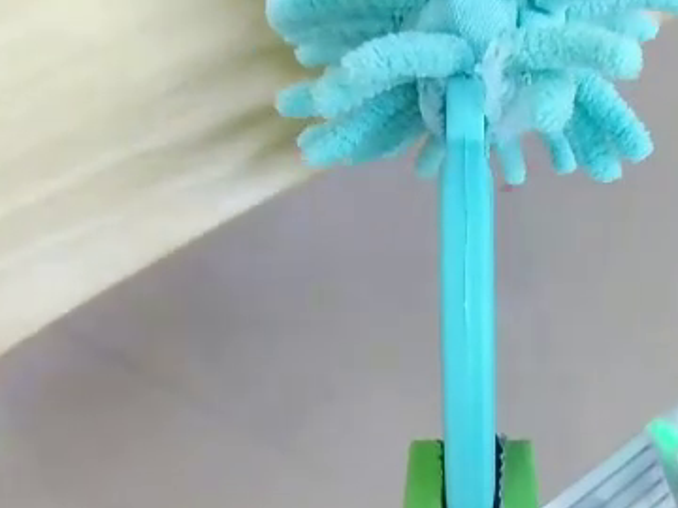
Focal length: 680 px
> How far apart are point (x=311, y=42) and point (x=518, y=343) in real space, point to point?
about 48.6 centimeters
> How far apart are point (x=281, y=166) and point (x=249, y=138) in real space, point to point?
about 1.1 centimeters
> How far apart are point (x=334, y=320) and point (x=138, y=245) in real space, point to point?
about 37.6 centimeters
> Seen from the camera, which is farther off, point (x=138, y=245) or point (x=334, y=320)?
point (x=334, y=320)
> Taking point (x=311, y=42) as the reference, how far behind it is point (x=518, y=343) in depth?
about 44.2 centimeters
> If I'm looking through this camera, how far away is point (x=669, y=469)?
about 79.2 centimeters
> What's the distance from my viewpoint to point (x=281, y=166)?
about 17.2 centimeters
> Quick one: depth of point (x=249, y=138)?
about 17.0 centimeters
